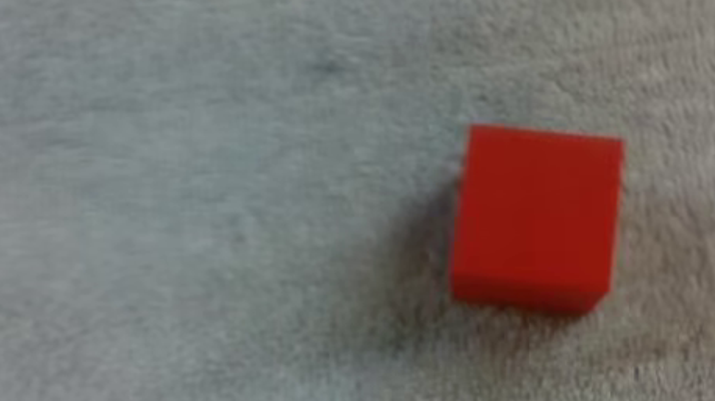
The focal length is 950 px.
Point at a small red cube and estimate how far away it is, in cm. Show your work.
Pixel: (539, 191)
Edges: (459, 211), (615, 228)
Size in the image = √((615 − 459)² + (228 − 211)²) = 157 px
Real size ≈ 3.9 cm
Distance = focal length × real size / size in the image = 950 × 3.9 / 157 = 23.6 cm
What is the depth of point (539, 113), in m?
0.282
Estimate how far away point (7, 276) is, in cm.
27.5
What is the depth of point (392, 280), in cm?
27.4
